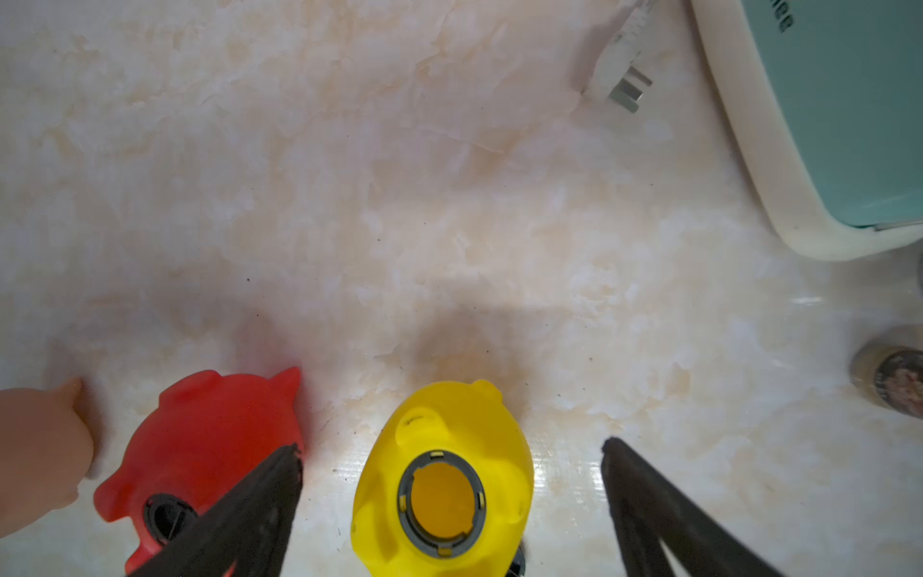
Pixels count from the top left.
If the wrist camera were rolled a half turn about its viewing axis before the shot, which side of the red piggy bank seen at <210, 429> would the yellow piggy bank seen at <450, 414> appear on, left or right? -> left
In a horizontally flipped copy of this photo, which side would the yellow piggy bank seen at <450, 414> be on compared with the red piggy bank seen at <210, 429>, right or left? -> left
